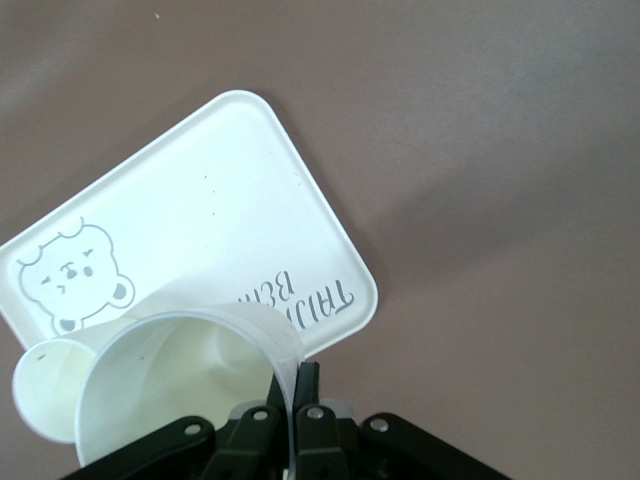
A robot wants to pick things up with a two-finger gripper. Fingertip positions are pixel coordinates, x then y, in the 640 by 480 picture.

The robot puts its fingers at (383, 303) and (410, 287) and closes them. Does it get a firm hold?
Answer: No

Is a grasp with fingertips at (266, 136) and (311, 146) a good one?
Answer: No

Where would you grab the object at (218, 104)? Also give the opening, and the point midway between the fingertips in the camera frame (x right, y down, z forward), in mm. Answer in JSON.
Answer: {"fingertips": [[271, 157], [306, 125]], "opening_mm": 38, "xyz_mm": [-27, -82, 317]}

